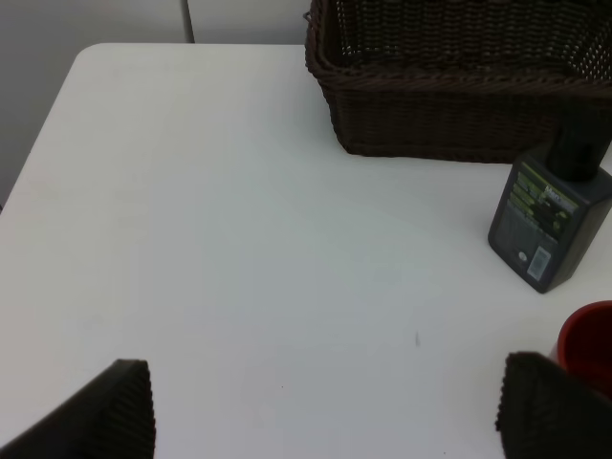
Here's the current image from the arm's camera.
For the gripper to distance itself from the dark green square bottle near <546, 225>, does it need to move left or right?
Left.
Which side of the frame must the red round cup near <589, 340> be shifted toward so it is in line with the gripper?
Left.
To bring the red round cup near <589, 340> over to the dark green square bottle near <546, 225>, does the robot need to move it down or up in the image?
Up.
With a forward move of 360 mm, do the fingertips end up short of where they'd be level with the red round cup near <589, 340>? Yes or no?
No.
After the gripper moves 100 mm in its pointing direction, are the fingertips short of the point level with the dark green square bottle near <546, 225>? Yes or no?
Yes.
